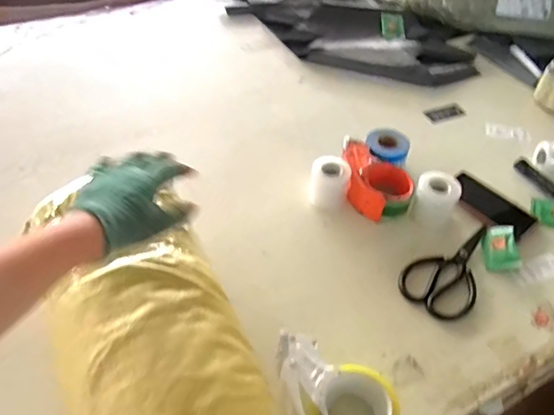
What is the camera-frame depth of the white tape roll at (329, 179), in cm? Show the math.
Opposite edges: (329, 155), (329, 210)
Actual size across the line of sight ≈ 9.0 cm
Apparent size = 210 − 155 = 55 px
Focal length ≈ 490 px
Distance = focal length × actual size / apparent size = 490 × 9.0 / 55 = 80.2 cm
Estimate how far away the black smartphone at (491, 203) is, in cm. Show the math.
Opposite edges: (456, 177), (533, 226)
Actual size across the line of sight ≈ 15.7 cm
Apparent size = √((533 − 456)² + (226 − 177)²) = 91 px
Distance = focal length × actual size / apparent size = 490 × 15.7 / 91 = 84.5 cm
